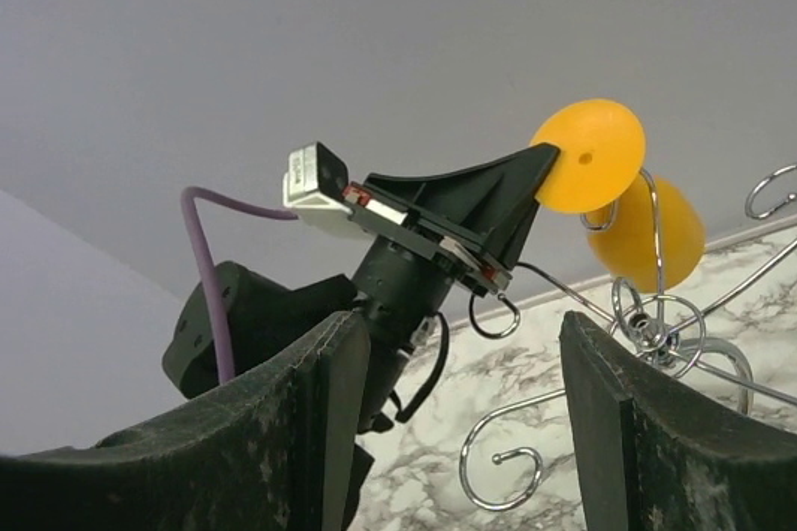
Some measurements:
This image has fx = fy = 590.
measured fingertip distance to the orange foot disc seen at (595, 133) (cm): 23.4
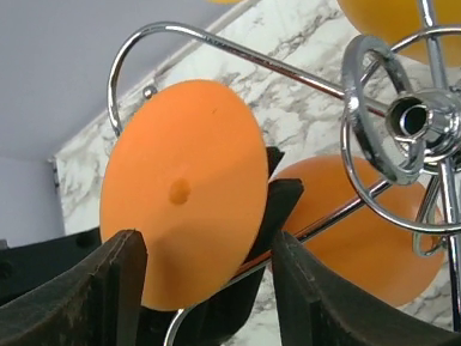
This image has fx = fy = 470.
measured fingertip distance to the orange foot disc seen at (187, 173) (cm): 2.3
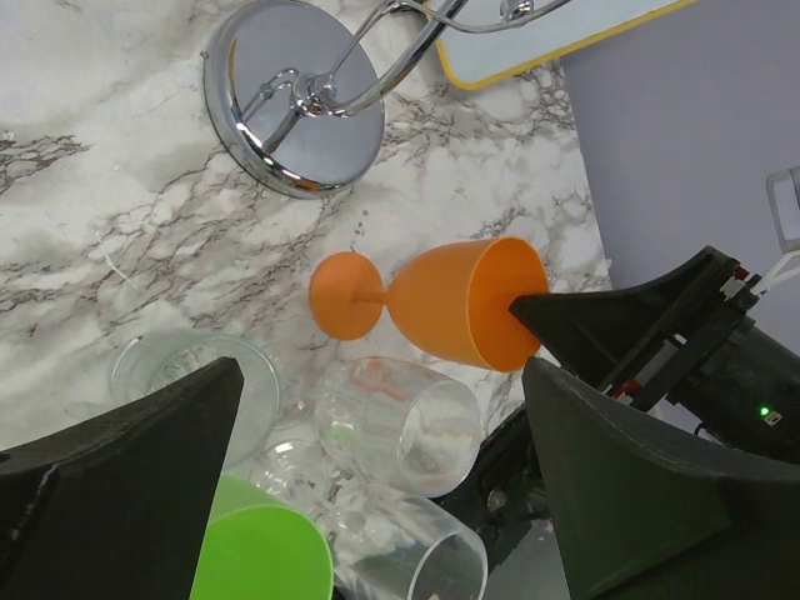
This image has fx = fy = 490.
measured fingertip distance to the orange goblet seen at (448, 300) (cm): 13.4
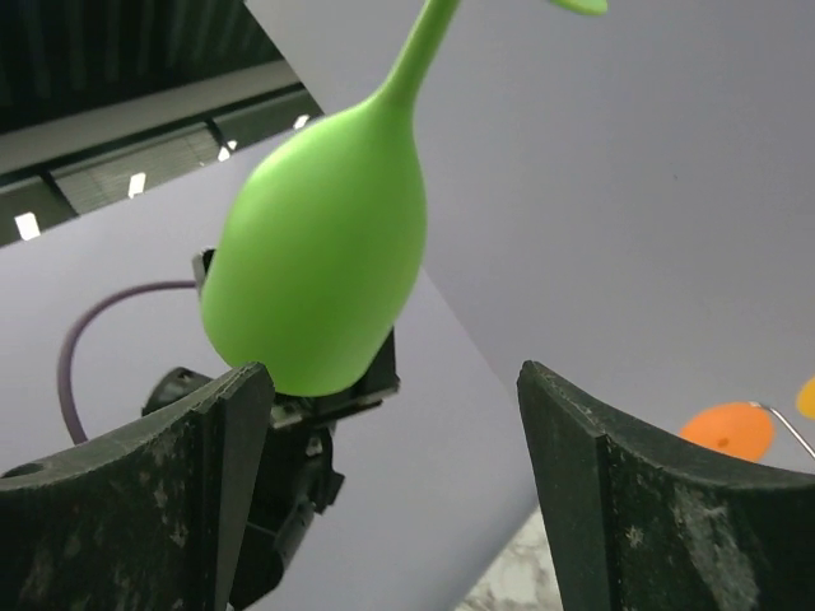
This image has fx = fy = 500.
measured fingertip distance to the stem seen at (400, 88) (cm): 8.7
